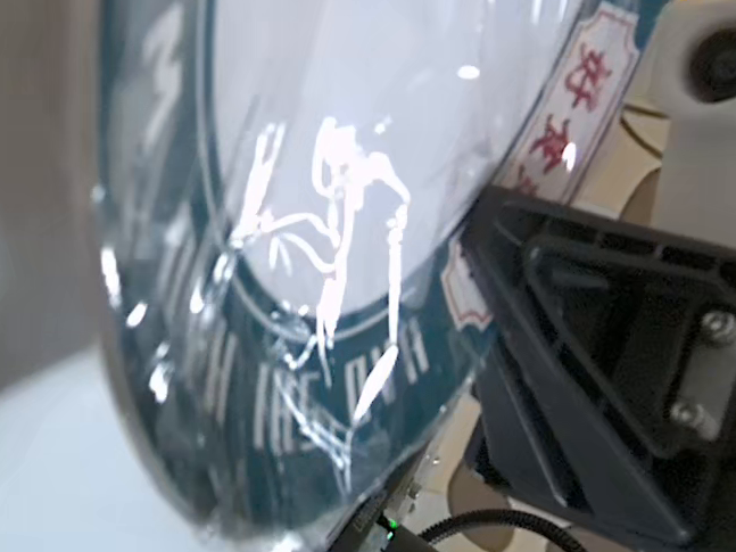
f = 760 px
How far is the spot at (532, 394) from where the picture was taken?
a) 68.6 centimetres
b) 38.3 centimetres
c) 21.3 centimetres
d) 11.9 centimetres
c
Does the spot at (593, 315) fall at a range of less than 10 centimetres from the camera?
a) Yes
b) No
b
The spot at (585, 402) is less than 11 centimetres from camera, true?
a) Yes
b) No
b
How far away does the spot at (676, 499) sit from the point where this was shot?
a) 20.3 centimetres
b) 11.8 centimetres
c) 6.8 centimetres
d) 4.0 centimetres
a
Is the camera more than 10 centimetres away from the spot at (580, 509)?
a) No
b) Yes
b
